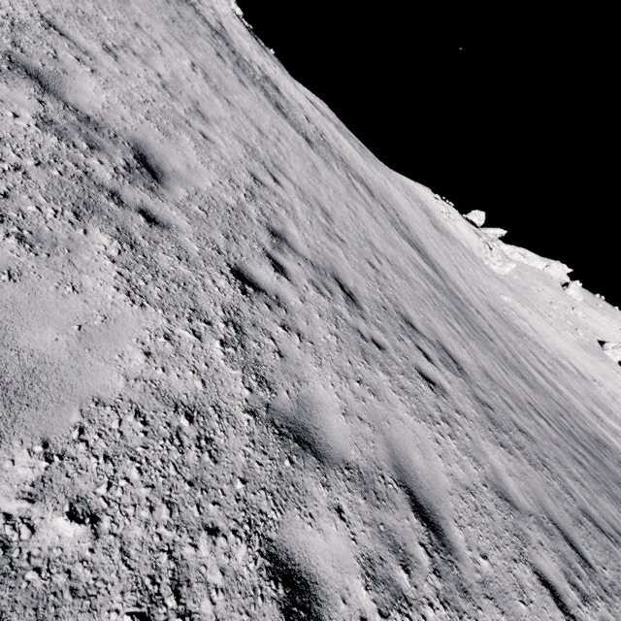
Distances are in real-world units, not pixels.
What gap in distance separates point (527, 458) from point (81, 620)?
8181mm

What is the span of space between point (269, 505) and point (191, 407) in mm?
953

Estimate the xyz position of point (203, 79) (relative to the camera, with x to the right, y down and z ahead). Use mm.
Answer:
(-3297, -7115, 9547)

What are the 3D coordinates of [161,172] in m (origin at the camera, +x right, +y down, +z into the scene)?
(-2.28, -2.11, 4.75)

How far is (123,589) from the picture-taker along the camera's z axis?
157cm

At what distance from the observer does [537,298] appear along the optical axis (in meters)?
47.6

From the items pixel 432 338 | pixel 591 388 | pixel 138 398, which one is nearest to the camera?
pixel 138 398

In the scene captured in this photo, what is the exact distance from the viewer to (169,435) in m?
2.21

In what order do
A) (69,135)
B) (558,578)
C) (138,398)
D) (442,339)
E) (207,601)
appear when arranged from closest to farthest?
(207,601), (138,398), (69,135), (558,578), (442,339)

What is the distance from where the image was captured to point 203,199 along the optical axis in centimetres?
505

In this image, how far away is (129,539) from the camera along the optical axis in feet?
5.59

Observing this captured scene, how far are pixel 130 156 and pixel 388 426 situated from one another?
5209mm

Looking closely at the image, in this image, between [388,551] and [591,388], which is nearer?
[388,551]

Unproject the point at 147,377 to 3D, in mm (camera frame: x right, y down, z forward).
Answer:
(-1256, 521, 2400)

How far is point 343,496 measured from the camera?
112 inches

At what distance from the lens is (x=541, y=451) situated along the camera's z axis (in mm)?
8023

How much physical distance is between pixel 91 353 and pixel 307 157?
12484mm

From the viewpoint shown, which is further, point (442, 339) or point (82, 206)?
point (442, 339)

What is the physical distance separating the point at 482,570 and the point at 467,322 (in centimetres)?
1244

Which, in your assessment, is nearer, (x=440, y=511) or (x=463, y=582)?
(x=463, y=582)

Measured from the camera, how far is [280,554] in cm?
216

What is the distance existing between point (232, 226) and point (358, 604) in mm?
4785

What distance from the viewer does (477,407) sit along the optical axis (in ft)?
23.1
